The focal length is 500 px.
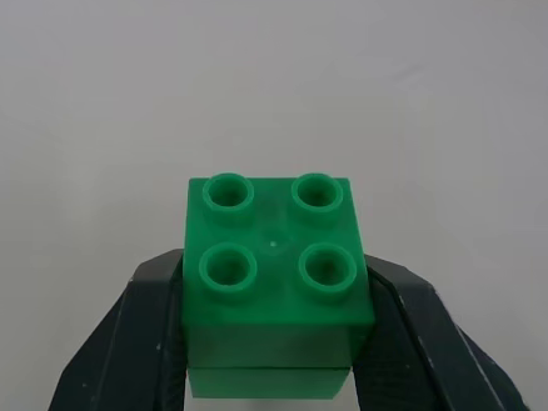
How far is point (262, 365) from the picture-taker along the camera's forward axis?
89 millimetres

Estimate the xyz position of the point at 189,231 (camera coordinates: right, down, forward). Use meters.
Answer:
(-0.016, 0.005, 0.090)

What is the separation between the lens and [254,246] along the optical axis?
0.288 feet

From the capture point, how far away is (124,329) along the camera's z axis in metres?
0.066

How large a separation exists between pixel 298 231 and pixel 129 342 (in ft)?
0.124

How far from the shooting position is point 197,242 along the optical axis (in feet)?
0.289

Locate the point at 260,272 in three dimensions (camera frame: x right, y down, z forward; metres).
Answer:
(-0.002, 0.012, 0.084)

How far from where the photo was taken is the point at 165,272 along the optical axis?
0.260ft

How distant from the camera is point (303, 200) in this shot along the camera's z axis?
0.096m

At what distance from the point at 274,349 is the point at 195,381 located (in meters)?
0.020

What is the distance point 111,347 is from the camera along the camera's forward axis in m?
0.064

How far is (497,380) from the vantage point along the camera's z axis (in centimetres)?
6.4

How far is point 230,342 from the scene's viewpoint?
0.082 metres

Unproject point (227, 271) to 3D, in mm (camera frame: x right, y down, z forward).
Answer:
(-8, 12, 85)

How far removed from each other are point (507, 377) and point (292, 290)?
0.033 metres
